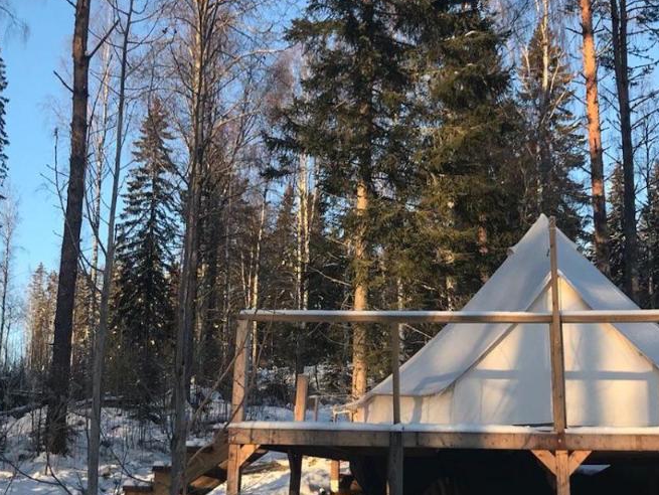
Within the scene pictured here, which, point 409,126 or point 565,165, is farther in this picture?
point 565,165

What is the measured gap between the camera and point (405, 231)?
14.6 metres

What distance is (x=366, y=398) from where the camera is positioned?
9.55 m

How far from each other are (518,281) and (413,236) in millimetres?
4293

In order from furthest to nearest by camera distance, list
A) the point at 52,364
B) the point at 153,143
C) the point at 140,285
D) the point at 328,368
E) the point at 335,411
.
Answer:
the point at 140,285 > the point at 328,368 > the point at 52,364 > the point at 335,411 > the point at 153,143

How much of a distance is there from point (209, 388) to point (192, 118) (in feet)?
5.45

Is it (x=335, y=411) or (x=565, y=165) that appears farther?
(x=565, y=165)

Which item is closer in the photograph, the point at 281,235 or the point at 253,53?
the point at 253,53

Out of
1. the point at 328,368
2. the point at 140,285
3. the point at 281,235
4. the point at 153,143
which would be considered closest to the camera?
the point at 153,143

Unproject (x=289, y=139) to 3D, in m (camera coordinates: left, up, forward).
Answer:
(0.74, 2.03, 15.29)

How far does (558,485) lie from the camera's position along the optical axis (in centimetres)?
694

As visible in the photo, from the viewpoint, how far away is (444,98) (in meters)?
15.3

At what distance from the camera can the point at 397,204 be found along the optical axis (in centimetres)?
1462

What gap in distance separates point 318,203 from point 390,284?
10.2ft

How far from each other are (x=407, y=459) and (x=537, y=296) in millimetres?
2434

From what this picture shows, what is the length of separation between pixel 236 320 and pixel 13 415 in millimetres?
11396

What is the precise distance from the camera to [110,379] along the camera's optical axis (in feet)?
68.2

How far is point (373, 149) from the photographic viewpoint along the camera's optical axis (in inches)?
592

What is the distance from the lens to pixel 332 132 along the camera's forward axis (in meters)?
14.9

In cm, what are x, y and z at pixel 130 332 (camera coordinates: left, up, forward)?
(662, -286, 2724)

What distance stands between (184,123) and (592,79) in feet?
43.9

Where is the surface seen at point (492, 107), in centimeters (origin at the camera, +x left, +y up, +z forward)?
(-316, 271, 1546)

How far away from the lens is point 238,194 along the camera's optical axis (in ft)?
18.8
